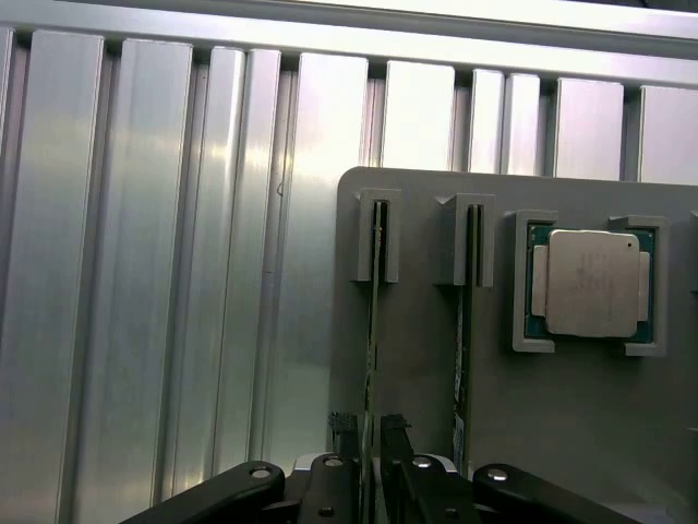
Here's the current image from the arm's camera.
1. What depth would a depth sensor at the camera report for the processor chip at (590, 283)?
0.172 m
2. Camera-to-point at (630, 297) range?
0.173 m
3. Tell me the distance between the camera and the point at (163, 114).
0.189 m
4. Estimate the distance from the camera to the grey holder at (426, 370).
0.182 m
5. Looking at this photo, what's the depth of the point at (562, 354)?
0.184 m
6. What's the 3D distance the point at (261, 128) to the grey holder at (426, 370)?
0.128 m
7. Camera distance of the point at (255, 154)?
0.190 m
